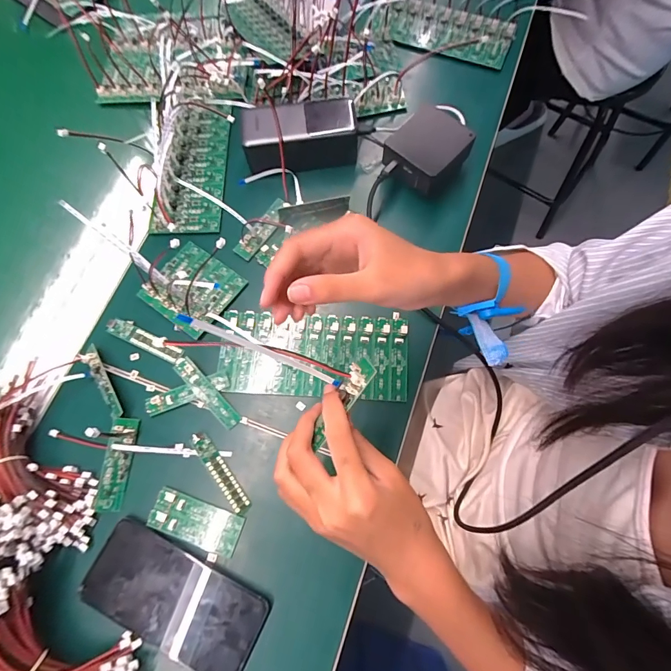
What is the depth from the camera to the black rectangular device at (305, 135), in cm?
44.0
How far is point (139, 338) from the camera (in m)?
0.394
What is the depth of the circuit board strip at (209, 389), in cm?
37.3
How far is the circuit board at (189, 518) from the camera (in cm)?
34.7
